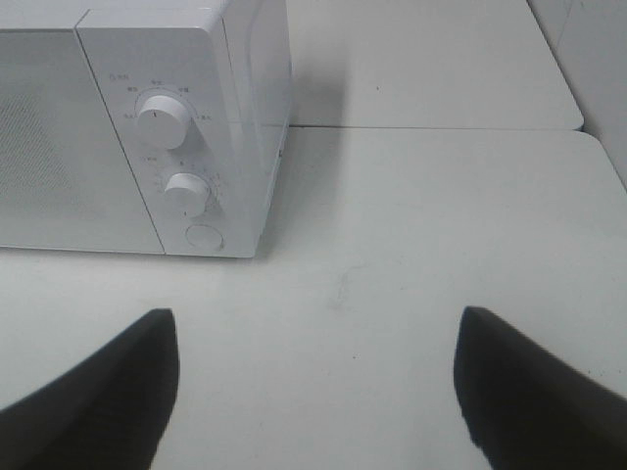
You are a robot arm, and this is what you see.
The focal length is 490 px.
Query: In the gripper's own frame, what is the left/right and up/down move toward the microwave at <144, 108>, in centimetres? A rough figure will do.
Result: left 12 centimetres; up 2 centimetres
Query: How much do the fingers need to go left or right to get in line with the round button at <164, 119>, in centimetres? A rough figure will do.
Result: left 10 centimetres
Query: How far must the end effector move forward until its tips are level with the round button at <164, 119>, in centimetres? A rough figure will do.
Result: 26 centimetres
Query: Could you estimate how far the microwave at <144, 108> is from the camera, in centimetres? A rough figure will do.
Result: 35 centimetres
Query: The round button at <164, 119>: does the gripper go up or down in its camera picture to point straight at it?
Result: up
